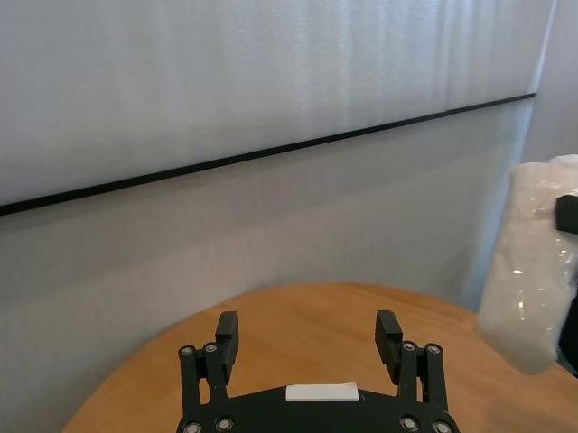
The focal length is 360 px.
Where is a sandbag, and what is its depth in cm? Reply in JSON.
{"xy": [528, 262], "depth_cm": 18.8}
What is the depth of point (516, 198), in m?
0.207
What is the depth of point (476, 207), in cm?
105.2
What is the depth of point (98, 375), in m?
0.521
